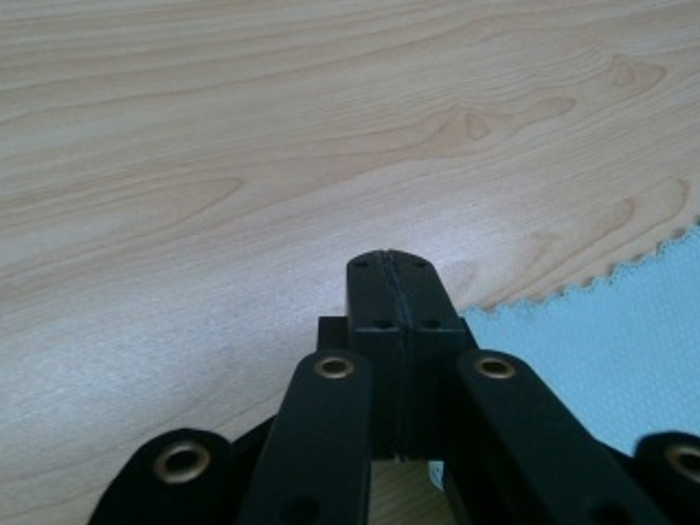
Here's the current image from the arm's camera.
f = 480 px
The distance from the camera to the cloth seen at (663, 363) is 17.3cm.
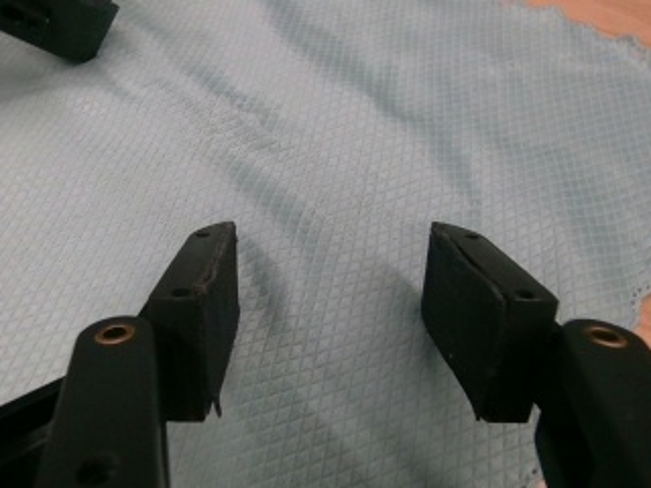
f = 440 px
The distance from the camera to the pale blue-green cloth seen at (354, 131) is 14.0cm.
